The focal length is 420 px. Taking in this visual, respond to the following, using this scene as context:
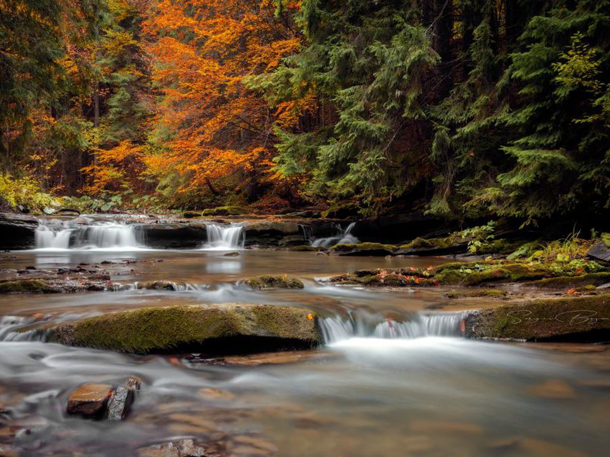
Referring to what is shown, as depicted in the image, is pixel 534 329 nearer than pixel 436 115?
Yes

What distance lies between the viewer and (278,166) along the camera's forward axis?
14182 millimetres

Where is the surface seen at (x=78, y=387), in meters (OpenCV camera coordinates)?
(-1.83, 1.28, 3.36)

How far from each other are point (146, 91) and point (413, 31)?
2279 cm

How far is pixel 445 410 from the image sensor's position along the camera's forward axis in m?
3.35

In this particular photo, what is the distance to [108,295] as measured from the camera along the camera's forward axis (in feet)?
20.6

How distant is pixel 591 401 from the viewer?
137 inches

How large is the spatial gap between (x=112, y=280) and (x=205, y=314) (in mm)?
4190

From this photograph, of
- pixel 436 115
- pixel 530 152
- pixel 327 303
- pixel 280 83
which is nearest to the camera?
pixel 327 303

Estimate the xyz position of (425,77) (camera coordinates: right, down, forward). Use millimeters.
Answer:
(3630, -4565, 12931)

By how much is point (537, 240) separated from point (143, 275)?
883cm

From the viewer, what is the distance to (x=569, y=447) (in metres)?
2.80

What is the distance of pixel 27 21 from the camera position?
8.55 m

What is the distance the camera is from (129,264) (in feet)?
34.7

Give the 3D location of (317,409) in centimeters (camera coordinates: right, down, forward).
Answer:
(9, 139, 324)

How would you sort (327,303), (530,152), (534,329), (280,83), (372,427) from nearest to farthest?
1. (372,427)
2. (534,329)
3. (327,303)
4. (530,152)
5. (280,83)

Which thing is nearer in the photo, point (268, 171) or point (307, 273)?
point (307, 273)

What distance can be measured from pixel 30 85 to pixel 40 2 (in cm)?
169

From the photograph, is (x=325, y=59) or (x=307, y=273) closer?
(x=307, y=273)

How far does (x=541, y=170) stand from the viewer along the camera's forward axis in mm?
8635

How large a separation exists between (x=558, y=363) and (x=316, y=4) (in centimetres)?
1230

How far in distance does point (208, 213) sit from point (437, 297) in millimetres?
15009

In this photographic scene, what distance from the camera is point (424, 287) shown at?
720cm
